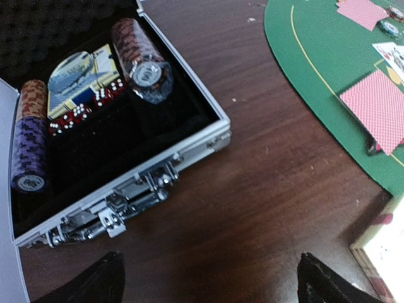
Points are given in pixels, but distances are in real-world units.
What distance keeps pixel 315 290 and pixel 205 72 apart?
204mm

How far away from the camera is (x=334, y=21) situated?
0.737ft

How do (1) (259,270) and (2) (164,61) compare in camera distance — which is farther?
(2) (164,61)

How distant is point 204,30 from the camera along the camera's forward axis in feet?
0.773

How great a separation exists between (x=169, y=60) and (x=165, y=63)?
0.017 m

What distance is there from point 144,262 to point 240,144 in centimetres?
12.1

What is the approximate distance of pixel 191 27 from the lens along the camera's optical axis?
0.241 m

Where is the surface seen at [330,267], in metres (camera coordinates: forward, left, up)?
(0.126, -0.092, -0.082)

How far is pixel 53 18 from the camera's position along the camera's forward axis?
0.542 ft

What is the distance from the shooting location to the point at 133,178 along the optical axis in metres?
0.130

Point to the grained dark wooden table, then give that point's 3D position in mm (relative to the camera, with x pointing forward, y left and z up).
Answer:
[271, 189], at (155, -49, -24)

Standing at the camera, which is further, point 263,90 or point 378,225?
point 263,90

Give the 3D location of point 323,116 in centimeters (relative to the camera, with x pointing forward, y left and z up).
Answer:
(17.0, -10.4, 3.7)

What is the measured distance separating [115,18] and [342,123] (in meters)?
0.281

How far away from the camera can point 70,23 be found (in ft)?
0.609

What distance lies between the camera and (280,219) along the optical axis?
0.478 feet

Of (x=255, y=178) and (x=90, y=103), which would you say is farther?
(x=90, y=103)

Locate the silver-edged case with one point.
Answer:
[189, 142]

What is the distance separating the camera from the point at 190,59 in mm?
216
